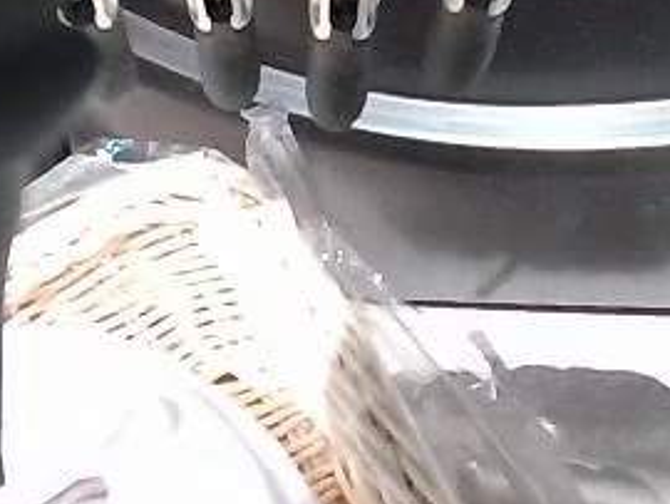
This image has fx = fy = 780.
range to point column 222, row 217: 0.247 meters
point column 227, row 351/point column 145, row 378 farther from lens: point column 227, row 351
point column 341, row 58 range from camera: 0.174 meters
